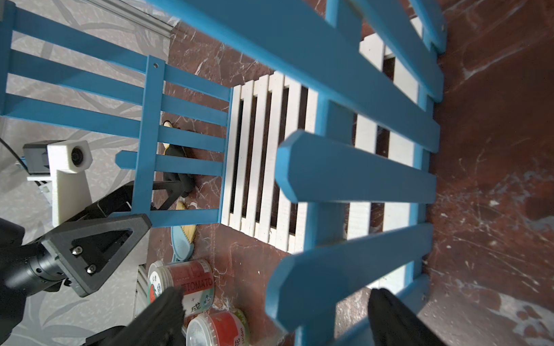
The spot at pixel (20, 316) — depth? Its depth is about 26.7 centimetres.
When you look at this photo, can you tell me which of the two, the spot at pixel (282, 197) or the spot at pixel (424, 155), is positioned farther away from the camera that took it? The spot at pixel (282, 197), it's more distant.
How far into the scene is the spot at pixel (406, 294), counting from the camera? About 15.7 centimetres.
